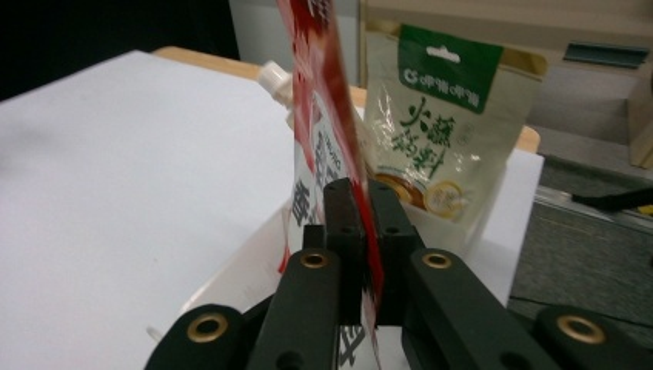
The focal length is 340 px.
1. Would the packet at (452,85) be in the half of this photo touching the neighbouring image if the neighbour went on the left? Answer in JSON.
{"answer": "no"}
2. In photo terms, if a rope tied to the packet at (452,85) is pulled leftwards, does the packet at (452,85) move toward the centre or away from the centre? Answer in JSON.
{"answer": "toward the centre"}
